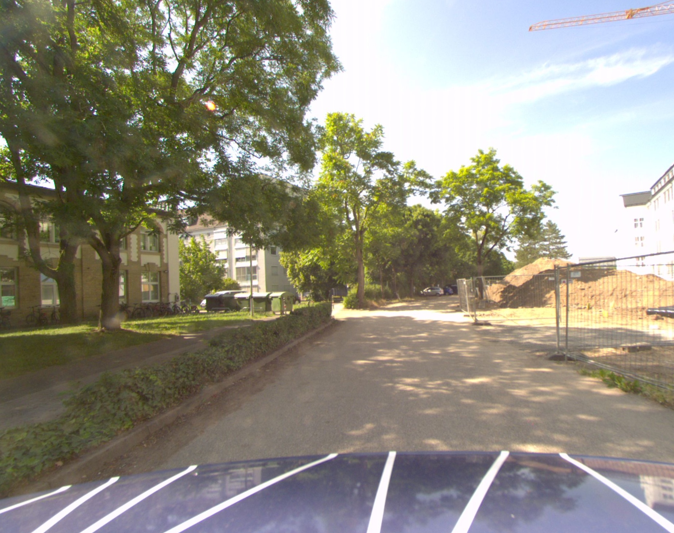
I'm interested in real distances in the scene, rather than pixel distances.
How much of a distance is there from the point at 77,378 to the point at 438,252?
3343cm

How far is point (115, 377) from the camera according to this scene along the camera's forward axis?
699 cm

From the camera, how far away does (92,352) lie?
32.6ft

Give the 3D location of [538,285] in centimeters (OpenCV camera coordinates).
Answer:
(1398, 127, 2084)

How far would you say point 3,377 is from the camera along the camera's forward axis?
7390mm

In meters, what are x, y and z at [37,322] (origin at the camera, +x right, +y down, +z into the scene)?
(-15.63, 3.12, 20.76)

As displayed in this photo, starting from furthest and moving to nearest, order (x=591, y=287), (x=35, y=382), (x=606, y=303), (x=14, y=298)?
(x=14, y=298)
(x=591, y=287)
(x=606, y=303)
(x=35, y=382)

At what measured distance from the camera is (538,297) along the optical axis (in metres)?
19.4

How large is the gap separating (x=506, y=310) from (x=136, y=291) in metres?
24.4

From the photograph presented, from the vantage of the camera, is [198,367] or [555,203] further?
[555,203]

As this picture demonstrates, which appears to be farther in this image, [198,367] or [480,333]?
[480,333]

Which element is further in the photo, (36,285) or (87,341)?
(36,285)

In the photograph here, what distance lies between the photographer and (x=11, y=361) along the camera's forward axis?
908 cm

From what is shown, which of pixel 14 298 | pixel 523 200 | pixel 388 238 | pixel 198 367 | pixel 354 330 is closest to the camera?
pixel 198 367

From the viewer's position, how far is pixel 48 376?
299 inches

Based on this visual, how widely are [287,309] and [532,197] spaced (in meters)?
17.2

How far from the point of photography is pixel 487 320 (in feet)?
48.3

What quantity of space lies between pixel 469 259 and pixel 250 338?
6900 centimetres

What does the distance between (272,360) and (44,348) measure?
7154mm

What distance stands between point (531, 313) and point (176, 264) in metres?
25.1

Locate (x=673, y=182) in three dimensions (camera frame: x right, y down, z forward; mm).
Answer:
(52791, -13379, 44526)

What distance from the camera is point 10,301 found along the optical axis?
21947mm

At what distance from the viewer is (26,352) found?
10261 millimetres
